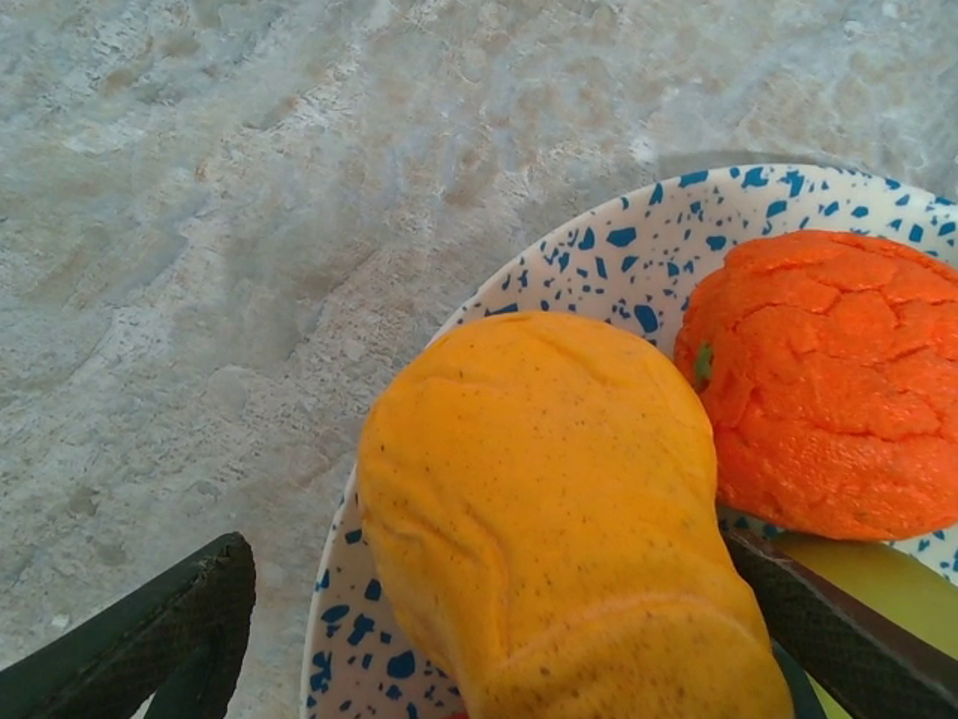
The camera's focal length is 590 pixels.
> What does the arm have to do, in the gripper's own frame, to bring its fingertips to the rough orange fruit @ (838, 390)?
0.058 metres to the right, then 0.025 metres up, then 0.014 metres forward.
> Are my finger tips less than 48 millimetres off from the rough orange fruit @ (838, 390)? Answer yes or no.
No.
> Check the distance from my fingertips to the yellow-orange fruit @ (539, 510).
Approximately 0.025 metres.
